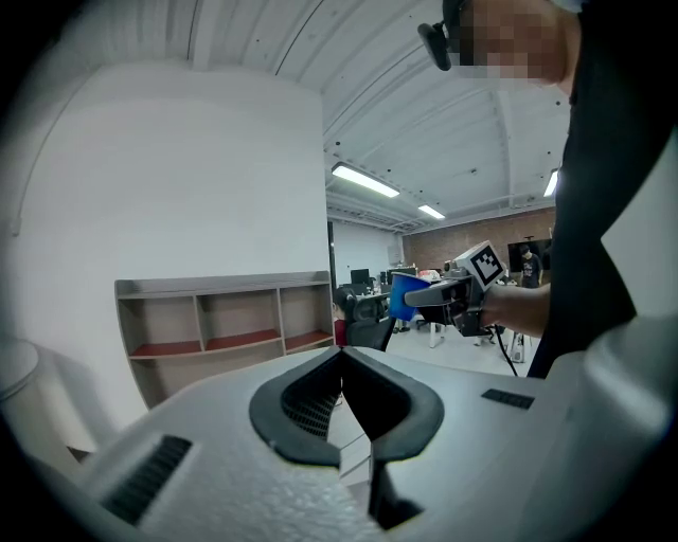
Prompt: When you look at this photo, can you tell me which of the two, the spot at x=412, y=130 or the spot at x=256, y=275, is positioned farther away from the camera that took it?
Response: The spot at x=412, y=130

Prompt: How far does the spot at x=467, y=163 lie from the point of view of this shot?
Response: 6.1 feet

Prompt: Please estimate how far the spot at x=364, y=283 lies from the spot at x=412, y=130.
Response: 9.3 feet

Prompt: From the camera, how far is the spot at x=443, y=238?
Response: 13.7 feet

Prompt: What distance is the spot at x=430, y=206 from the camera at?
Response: 9.9 feet

